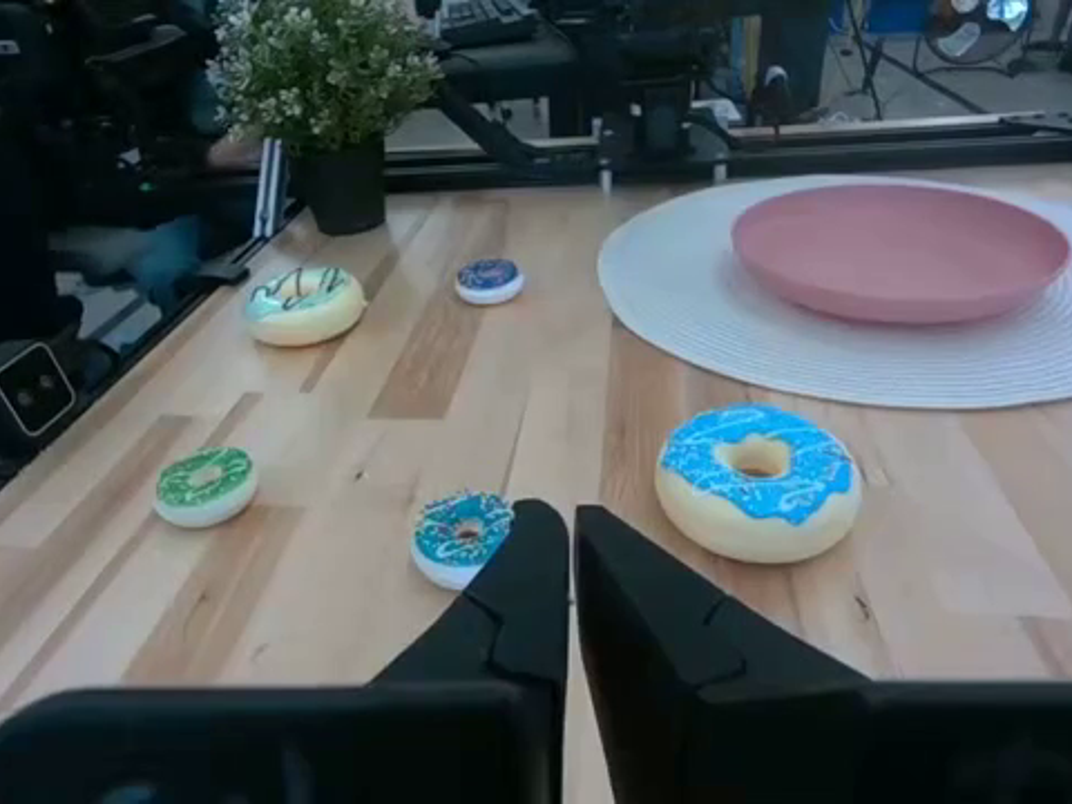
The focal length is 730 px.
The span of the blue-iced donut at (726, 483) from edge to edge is 7.8 cm.
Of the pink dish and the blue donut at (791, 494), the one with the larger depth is the pink dish.
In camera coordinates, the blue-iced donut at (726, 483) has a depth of 29.0 cm.
